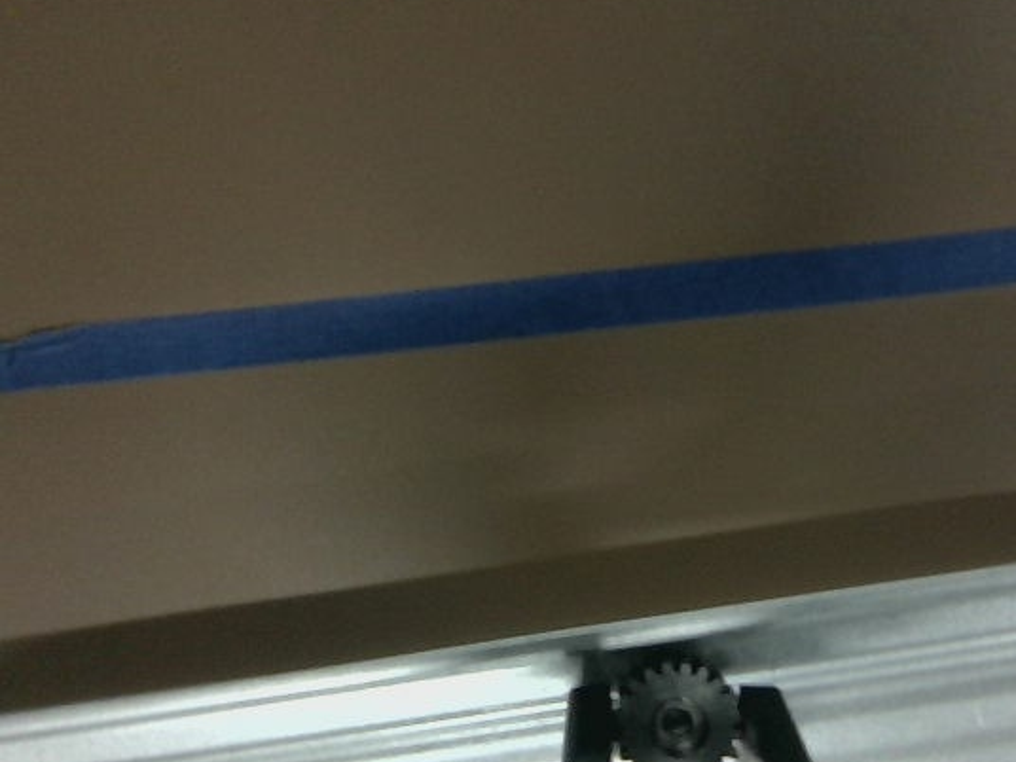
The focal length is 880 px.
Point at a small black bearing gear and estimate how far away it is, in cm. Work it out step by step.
Pixel: (679, 719)
Endpoints: (620, 726), (738, 726)
Apparent size = 738 - 620 = 118 px
Actual size ≈ 1.9 cm
Distance from the camera = focal length · actual size / apparent size = 880 · 1.9 / 118 = 14.2 cm
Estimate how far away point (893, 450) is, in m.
0.156
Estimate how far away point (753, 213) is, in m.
0.153
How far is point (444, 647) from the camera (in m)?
0.156
